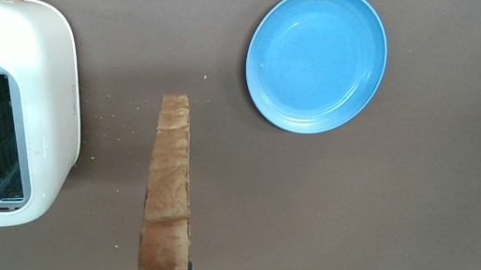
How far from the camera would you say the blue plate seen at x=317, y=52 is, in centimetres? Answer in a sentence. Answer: The distance from the camera to the blue plate seen at x=317, y=52 is 50.6 cm.
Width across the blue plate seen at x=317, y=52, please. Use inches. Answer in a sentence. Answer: The width of the blue plate seen at x=317, y=52 is 7.8 in.
